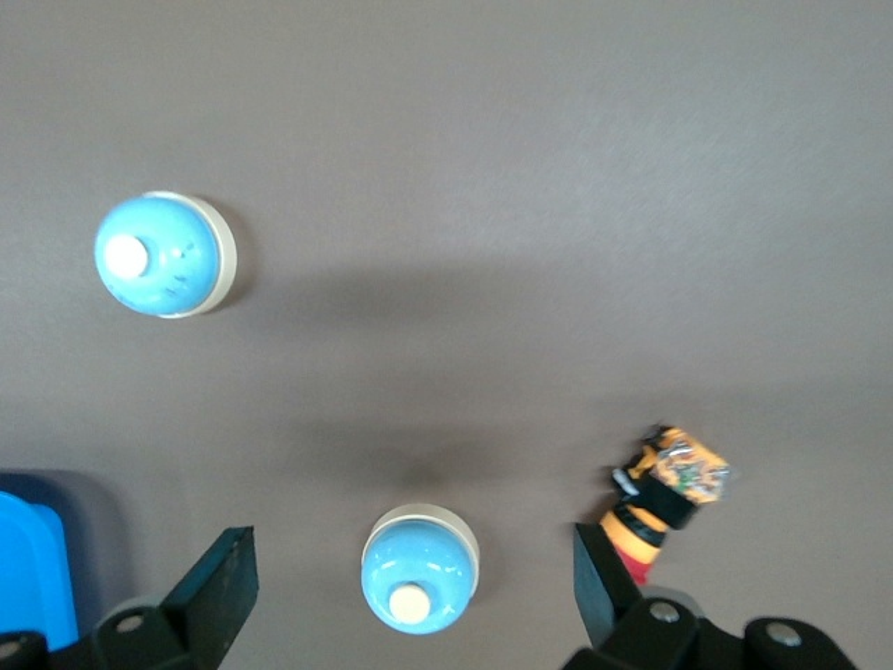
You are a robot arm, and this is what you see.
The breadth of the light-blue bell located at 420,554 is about 59 millimetres.
